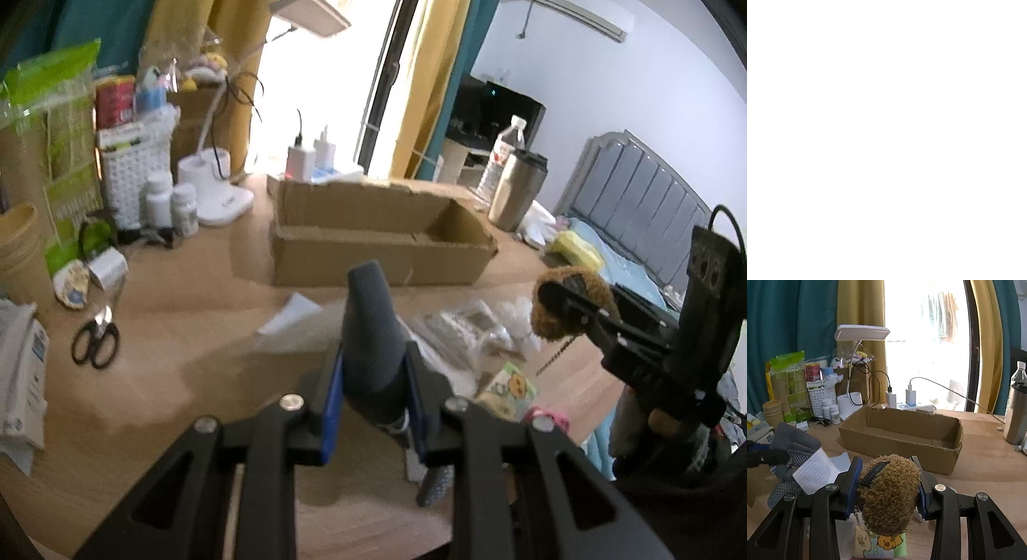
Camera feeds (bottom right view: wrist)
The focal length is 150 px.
[INFO] the spot at pixel (956, 378) range from camera (inches): 63.7
[INFO] the small printed pouch at (880, 543) vs the brown fuzzy plush at (889, 491) nearer: brown fuzzy plush
[INFO] true distance the brown fuzzy plush at (889, 491) to the open cardboard box at (903, 432) (inches): 12.4
[INFO] range to the spot at pixel (951, 473) (inches): 9.8
[INFO] straight-line distance the spot at pixel (883, 422) to the desk lamp at (861, 336) (inches): 9.6
[INFO] depth of the open cardboard box at (903, 432) (inches): 15.3
[INFO] the spot at pixel (920, 325) distance from viewpoint (inches): 59.9
[INFO] the desk lamp at (861, 336) camera depth (inches): 12.8
